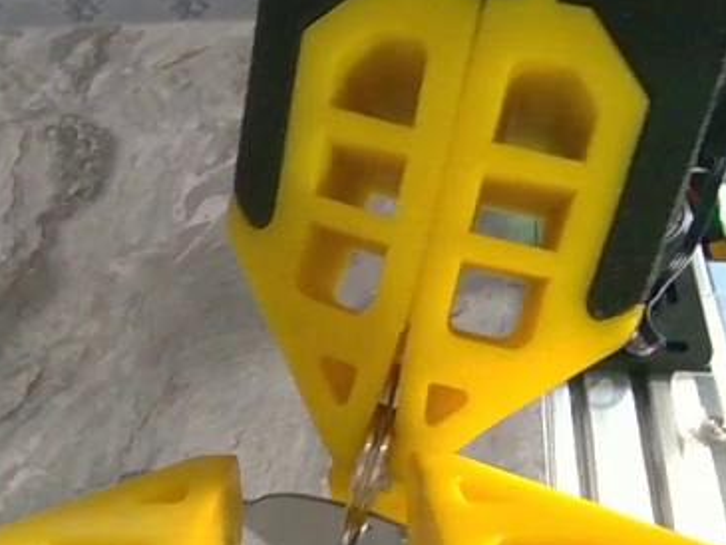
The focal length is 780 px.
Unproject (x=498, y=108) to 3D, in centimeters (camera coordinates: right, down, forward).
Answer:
(1.5, -1.8, 8.7)

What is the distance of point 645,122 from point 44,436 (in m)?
0.383

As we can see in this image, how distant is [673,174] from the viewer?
86mm

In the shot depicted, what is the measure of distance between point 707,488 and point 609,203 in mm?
317

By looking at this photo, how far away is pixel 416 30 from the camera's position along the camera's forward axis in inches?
3.42

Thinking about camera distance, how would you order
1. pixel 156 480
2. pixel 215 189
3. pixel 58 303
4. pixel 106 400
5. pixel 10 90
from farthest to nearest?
1. pixel 10 90
2. pixel 215 189
3. pixel 58 303
4. pixel 106 400
5. pixel 156 480

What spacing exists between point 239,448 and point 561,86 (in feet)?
1.081

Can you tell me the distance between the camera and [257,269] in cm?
9.9

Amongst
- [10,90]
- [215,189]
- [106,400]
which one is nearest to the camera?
[106,400]

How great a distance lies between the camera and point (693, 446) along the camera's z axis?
374mm

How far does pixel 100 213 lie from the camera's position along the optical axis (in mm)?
505

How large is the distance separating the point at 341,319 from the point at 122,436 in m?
0.331

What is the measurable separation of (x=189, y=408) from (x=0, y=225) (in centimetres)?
20.9

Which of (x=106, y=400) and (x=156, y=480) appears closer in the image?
(x=156, y=480)

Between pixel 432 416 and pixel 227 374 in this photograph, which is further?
pixel 227 374

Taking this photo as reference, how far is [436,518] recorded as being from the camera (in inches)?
3.09

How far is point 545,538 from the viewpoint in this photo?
0.074m

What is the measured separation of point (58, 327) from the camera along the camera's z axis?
1.464 feet

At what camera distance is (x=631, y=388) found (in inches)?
15.64

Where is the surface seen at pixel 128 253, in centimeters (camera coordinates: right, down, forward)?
(-14.7, -1.2, 47.9)

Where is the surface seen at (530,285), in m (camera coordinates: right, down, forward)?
(0.020, 0.001, 0.097)

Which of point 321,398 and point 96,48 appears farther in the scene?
point 96,48
